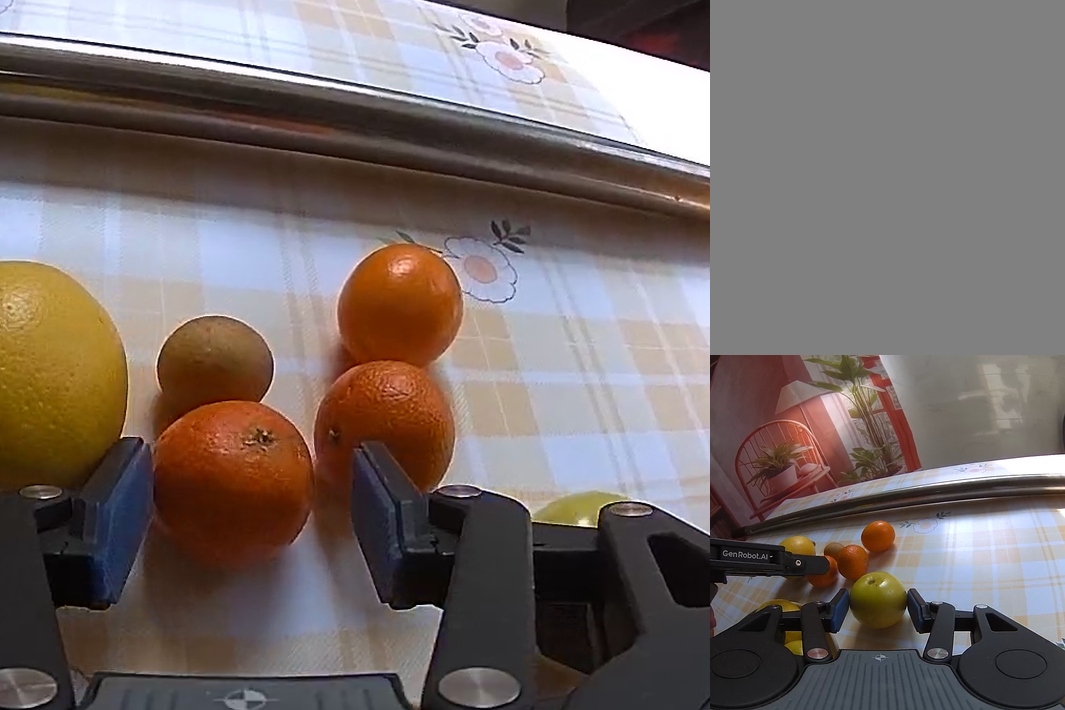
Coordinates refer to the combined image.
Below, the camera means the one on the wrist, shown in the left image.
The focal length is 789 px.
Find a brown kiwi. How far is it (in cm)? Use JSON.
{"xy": [216, 366], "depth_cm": 19.1}
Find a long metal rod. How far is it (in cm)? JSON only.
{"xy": [157, 77], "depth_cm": 25.2}
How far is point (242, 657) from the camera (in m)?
0.167
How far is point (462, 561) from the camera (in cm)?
8.6
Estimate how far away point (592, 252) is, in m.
0.299
